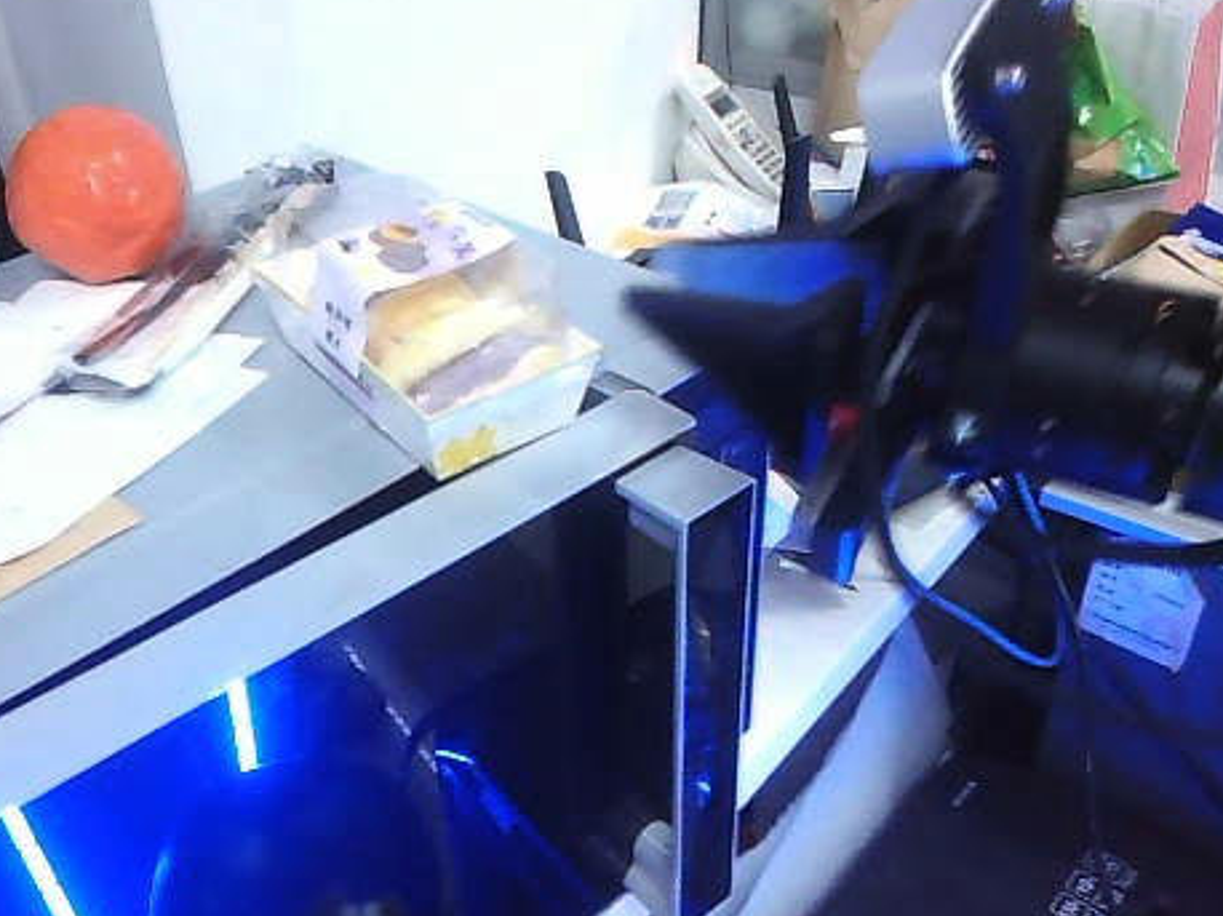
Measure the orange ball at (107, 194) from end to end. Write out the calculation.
True size: about 7.5 cm
Endpoints: (6, 194), (182, 194)
Apparent size = 182 - 6 = 176 px
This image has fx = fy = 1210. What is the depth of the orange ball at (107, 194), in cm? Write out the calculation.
Distance from the camera = focal length * true size / apparent size = 1210 * 7.5 / 176 = 51.6 cm
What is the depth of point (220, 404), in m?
0.468
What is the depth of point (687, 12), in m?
1.175
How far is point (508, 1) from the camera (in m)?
0.978
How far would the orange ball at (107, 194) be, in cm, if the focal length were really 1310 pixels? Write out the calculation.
Distance from the camera = focal length * true size / apparent size = 1310 * 7.5 / 176 = 55.8 cm
